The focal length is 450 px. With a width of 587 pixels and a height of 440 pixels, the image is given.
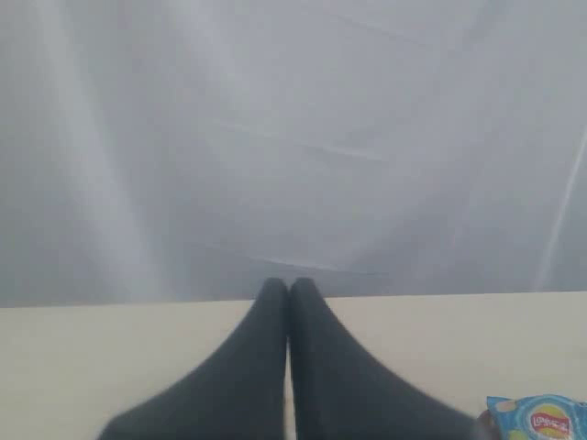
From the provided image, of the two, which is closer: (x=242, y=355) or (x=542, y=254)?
(x=242, y=355)

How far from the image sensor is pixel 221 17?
722mm

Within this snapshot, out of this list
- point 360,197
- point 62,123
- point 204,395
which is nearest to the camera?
point 204,395

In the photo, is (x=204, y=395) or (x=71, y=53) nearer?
(x=204, y=395)

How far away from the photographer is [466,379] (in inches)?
24.19

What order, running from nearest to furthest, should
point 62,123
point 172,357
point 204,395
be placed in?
point 204,395 < point 172,357 < point 62,123

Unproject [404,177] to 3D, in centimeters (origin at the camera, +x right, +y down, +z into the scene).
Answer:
(22.7, -4.5, 90.9)

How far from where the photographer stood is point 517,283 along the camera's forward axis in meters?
1.082

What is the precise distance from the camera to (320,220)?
2.983ft

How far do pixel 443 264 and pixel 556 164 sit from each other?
316 millimetres

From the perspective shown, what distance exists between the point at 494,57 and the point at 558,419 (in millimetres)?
629

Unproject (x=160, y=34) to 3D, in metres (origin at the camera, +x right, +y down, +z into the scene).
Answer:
(-0.205, -0.259, 0.711)

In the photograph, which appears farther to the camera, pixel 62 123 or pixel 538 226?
pixel 538 226

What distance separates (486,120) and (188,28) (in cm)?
58.5

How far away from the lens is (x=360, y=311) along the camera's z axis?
727 mm

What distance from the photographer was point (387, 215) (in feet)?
3.075

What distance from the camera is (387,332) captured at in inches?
26.98

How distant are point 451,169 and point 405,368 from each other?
17.91 inches

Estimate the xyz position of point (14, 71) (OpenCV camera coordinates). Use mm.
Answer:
(-415, -191, 681)

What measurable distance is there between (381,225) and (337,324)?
87.6 centimetres

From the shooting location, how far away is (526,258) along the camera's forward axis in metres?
1.057

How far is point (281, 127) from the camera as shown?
81.3cm

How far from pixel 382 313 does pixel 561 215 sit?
0.571 m
